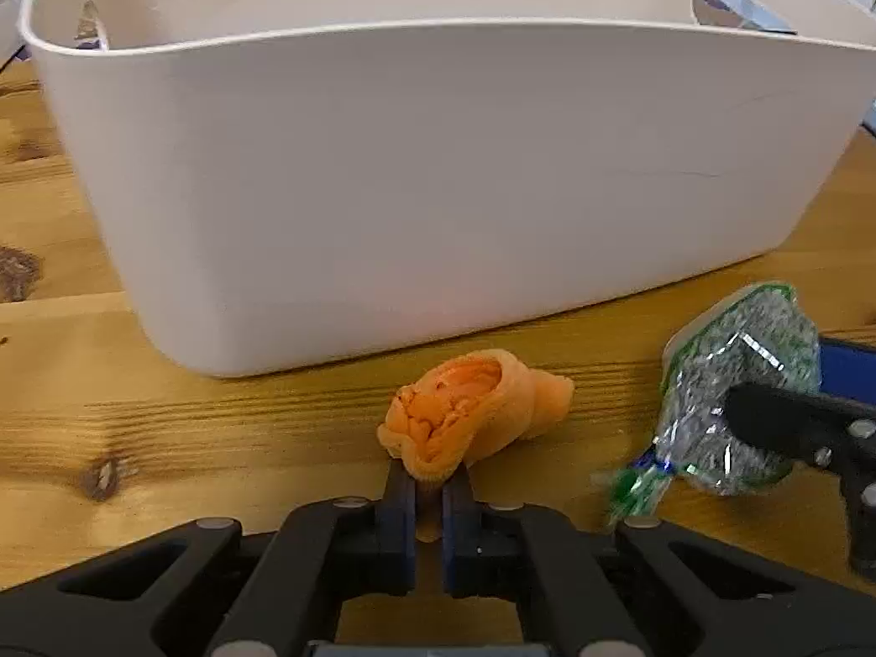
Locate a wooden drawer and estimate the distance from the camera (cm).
I can't see the wooden drawer here.
Find the bin and give the pixel.
<428, 178>
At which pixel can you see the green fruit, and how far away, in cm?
I can't answer that: there isn't a green fruit in the photo.
Locate the orange cloth with one point.
<469, 406>
